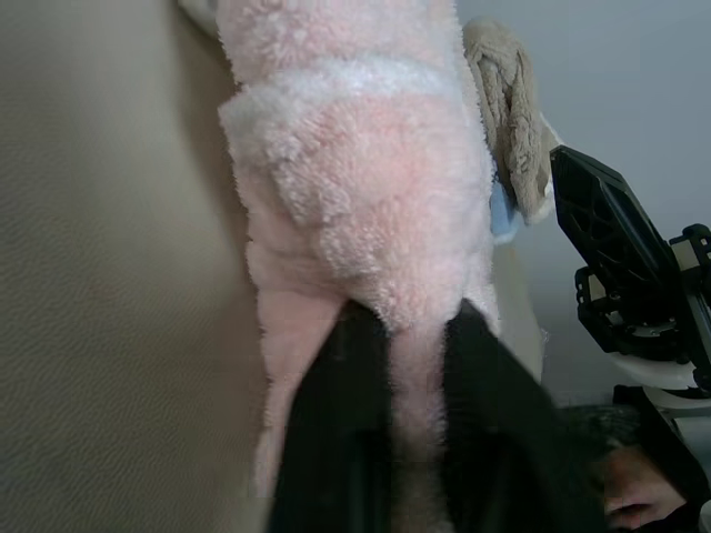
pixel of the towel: (367, 168)
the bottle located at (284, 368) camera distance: no bottle in view
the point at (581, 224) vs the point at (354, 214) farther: the point at (581, 224)
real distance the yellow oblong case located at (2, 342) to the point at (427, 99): not in the image
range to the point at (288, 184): 7.6 cm
